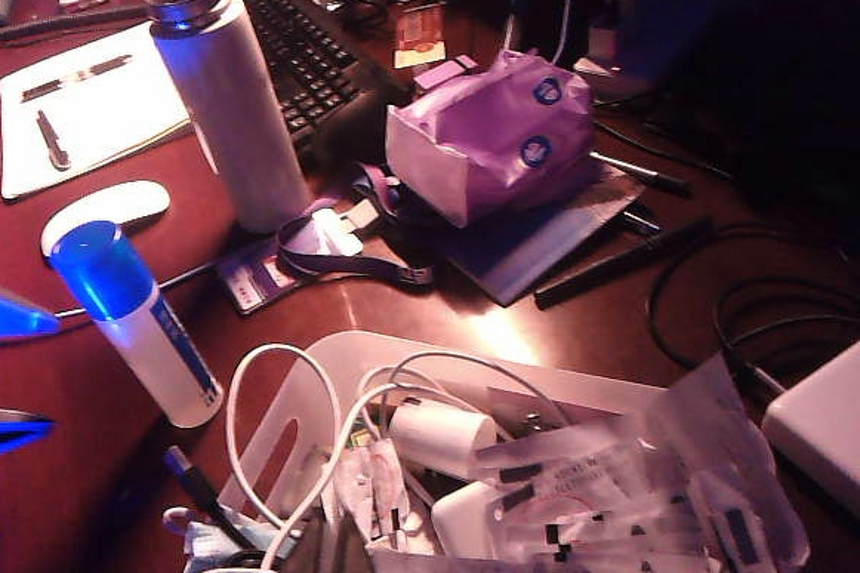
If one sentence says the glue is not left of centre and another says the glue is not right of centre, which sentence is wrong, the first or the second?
the first
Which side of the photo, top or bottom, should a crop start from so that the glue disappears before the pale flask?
bottom
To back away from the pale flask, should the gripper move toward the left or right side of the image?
right
